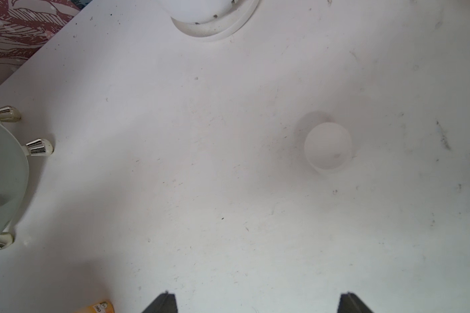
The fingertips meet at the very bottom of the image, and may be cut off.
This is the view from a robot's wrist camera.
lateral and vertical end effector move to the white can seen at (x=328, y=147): right by 5 cm / up by 3 cm
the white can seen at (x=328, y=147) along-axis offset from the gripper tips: 9 cm
